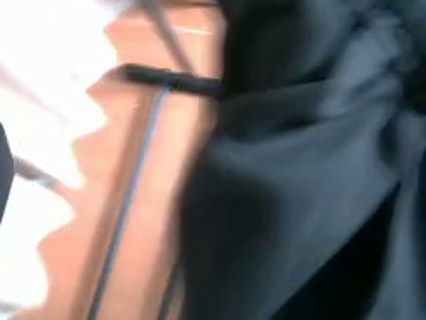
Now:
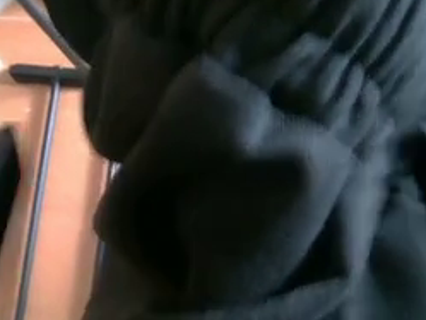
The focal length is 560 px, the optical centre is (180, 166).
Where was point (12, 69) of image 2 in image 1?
[126, 67]
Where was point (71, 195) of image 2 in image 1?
[160, 190]
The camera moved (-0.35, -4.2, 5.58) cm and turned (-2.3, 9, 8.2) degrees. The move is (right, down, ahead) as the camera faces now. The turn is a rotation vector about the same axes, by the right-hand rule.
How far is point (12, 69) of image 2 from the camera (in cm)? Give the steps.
Same point in image 1: (126, 67)
Lens distortion: small
With the camera's turn undone = (126, 67) rotated by (2.3, -9, -8.2) degrees = (19, 56)
Parallax in y = 56 - 69 = -13 px
Pixels from centre = 56 - 166 = -110 px
Depth = (focal length × move down - pixels from centre × move ahead) / parallax = (560 × (-4.2) - (-110) × 5.58) / (-13) = (-2352 - (-613.8)) / (-13) = -1738.2 / (-13) = 133.7 cm
